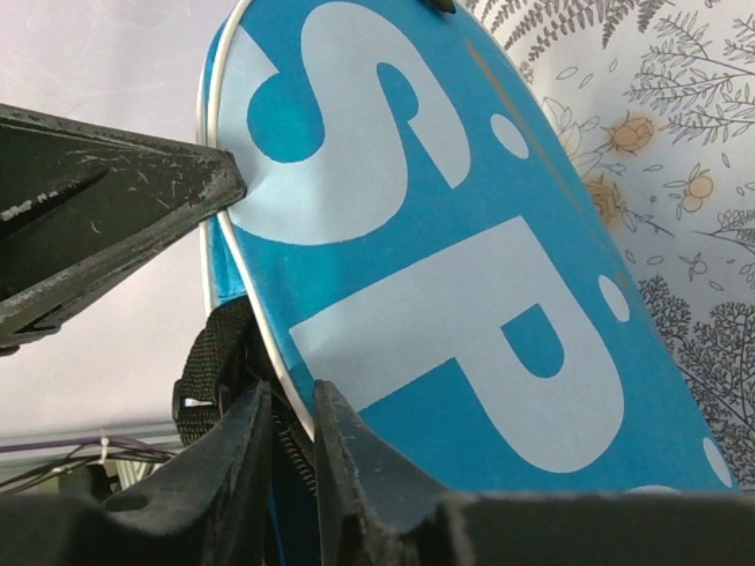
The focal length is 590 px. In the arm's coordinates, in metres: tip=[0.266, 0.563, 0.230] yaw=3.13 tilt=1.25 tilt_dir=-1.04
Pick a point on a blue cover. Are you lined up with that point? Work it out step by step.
Blue cover: pixel (422, 253)
Going straight down, the gripper lands at: (698, 375)
Gap right in the picture ≈ 0.006 m, ignoring height (the point only appears left of the landing spot because of the viewpoint)
Gap up in the picture ≈ 0.038 m
Picture right, in the arm's axes = (cos(yaw), sin(yaw)) = (cos(3.13), sin(3.13)) = (-1.000, 0.012)
Picture up, in the arm's axes = (-sin(yaw), cos(yaw)) = (-0.012, -1.000)
Move = gap right * picture right + gap up * picture up = 0.006 * (-1.000, 0.012) + 0.038 * (-0.012, -1.000) = (-0.006, -0.038) m
Target = tip + move = (0.266, 0.563) + (-0.006, -0.038) = (0.260, 0.525) m
Distance to move = sqrt((-0.006)^2 + (-0.038)^2) = 0.038 m
Lined up (within 0.02 m)? 0.038 >= 0.02, so no
